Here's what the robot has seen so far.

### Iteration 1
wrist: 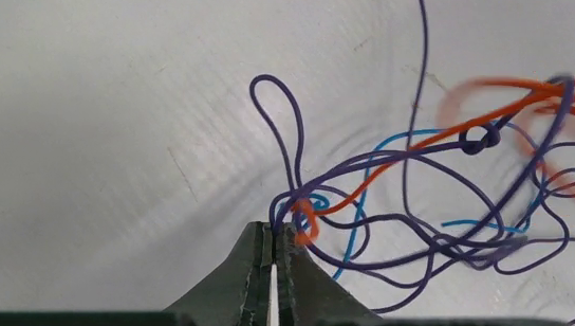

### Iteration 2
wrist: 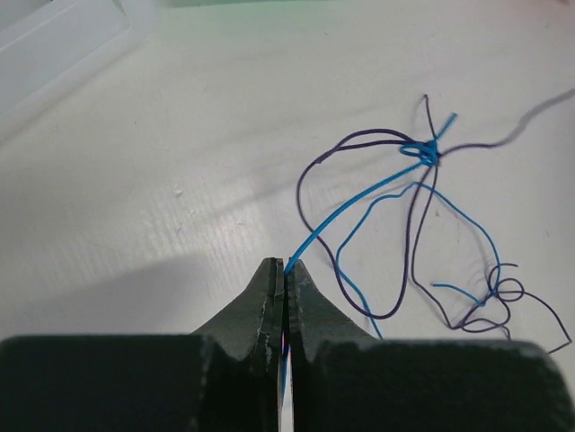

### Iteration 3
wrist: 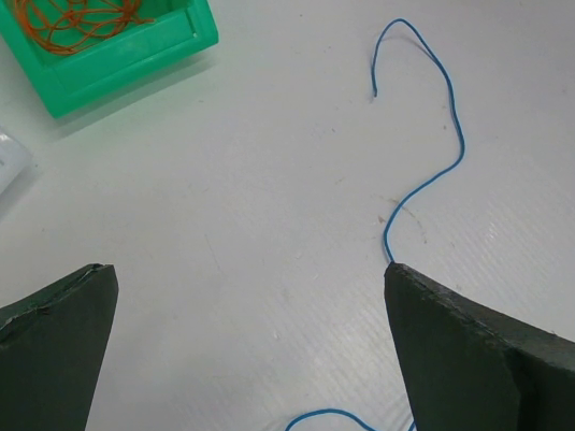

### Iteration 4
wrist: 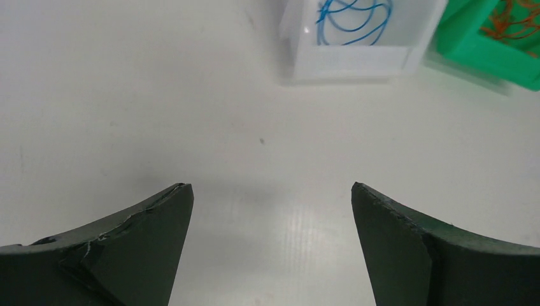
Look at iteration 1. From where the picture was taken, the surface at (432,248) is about 211 mm away.
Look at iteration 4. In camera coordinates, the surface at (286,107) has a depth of 262 mm.
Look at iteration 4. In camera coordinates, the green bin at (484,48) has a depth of 273 mm.
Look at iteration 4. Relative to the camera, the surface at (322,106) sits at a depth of 270 mm.
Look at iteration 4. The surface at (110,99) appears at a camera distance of 230 mm.
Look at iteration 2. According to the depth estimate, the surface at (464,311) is 288 mm from the camera.
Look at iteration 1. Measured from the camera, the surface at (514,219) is 225 mm away.
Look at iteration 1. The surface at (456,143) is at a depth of 215 mm.
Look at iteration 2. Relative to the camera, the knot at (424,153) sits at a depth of 280 mm.
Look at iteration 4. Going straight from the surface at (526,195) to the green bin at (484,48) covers 170 mm.
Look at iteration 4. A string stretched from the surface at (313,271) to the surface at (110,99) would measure 226 mm.
